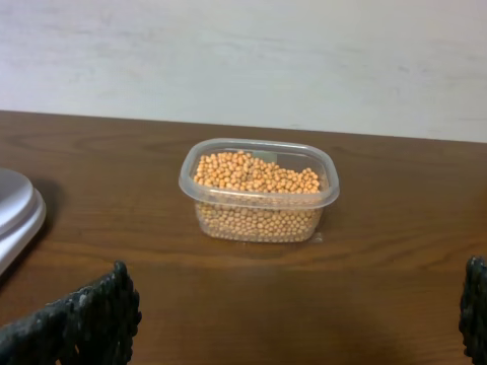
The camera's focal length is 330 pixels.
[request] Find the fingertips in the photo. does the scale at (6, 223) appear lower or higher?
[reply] Higher.
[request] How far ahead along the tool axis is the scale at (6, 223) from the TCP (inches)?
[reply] 6.7
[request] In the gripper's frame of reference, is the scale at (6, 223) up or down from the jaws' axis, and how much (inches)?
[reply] down 3.2
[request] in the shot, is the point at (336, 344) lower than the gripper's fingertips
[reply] Yes.
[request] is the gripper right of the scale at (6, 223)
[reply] Yes.
